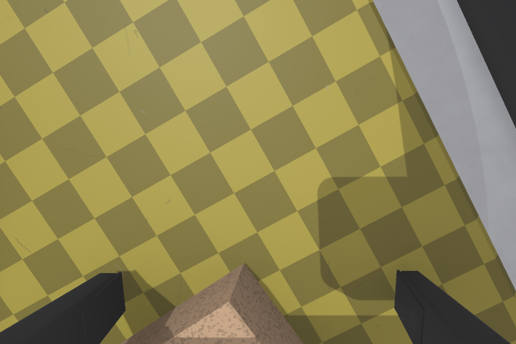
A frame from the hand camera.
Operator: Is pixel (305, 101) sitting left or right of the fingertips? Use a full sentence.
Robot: The lateral correction needed for pixel (305, 101) is to the right.
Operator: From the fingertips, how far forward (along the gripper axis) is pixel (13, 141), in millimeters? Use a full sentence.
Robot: In the pointing direction, the distance still to close between the jaws and pixel (13, 141) is 10 millimeters.
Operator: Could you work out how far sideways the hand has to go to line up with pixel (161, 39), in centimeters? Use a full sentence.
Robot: The off-center distance of pixel (161, 39) from the gripper centerline is 3.2 centimeters left.
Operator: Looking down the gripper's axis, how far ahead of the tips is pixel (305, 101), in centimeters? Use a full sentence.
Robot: Along the gripper's pointing direction, pixel (305, 101) lies ahead of the fingertips by 0.6 centimeters.
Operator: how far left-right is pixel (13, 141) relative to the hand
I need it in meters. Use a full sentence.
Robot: The lateral shift required before the jaws line up with pixel (13, 141) is 0.087 meters left.
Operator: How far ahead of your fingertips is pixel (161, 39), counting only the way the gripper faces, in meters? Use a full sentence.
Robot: Looking down the gripper's axis, the fingertips are behind pixel (161, 39) by 0.009 meters.
